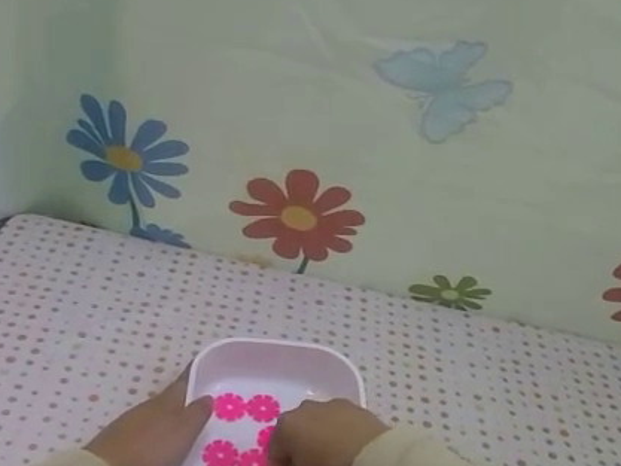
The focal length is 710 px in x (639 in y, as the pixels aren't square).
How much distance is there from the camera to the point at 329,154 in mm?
731

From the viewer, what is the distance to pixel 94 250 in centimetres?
85.8

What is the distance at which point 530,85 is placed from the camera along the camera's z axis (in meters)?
0.633

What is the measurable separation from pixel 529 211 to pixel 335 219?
20.8 cm

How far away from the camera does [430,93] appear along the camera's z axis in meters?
0.648

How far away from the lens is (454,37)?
608 mm

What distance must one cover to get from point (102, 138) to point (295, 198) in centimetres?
22.9

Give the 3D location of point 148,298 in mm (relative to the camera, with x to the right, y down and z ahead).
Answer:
(-187, 83, 814)

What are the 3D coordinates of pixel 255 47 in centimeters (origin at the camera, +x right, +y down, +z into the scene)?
(-5.1, -19.3, 64.6)

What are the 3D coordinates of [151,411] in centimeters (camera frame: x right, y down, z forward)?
(-13.6, 16.8, 61.6)

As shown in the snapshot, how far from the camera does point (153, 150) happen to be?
763 millimetres

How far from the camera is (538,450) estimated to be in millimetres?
744

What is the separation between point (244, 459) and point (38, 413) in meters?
0.202

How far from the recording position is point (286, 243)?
84.7 cm

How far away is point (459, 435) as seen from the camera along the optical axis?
74.1cm
